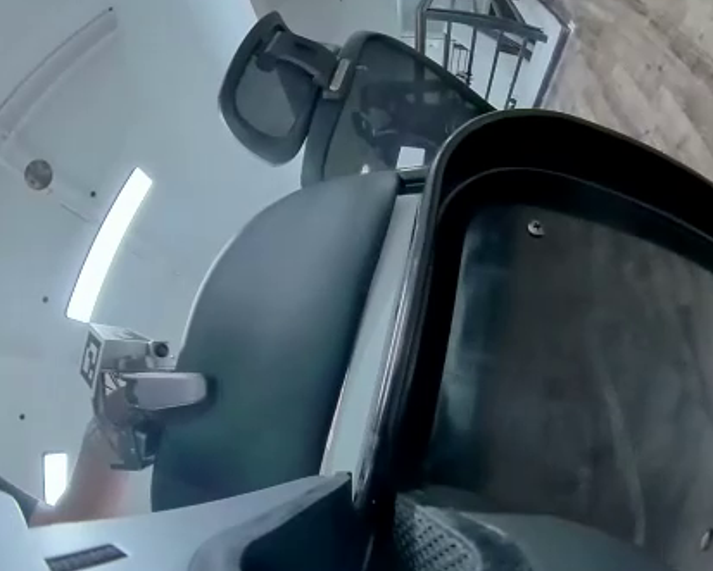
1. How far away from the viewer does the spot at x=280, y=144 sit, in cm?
45.4 centimeters
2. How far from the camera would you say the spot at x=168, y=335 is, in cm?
295.3 centimeters
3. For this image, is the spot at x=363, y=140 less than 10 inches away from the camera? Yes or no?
No
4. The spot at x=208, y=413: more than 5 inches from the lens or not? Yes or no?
Yes
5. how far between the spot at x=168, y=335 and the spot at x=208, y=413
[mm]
3646 millimeters
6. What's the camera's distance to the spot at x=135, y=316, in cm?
247.6 centimeters
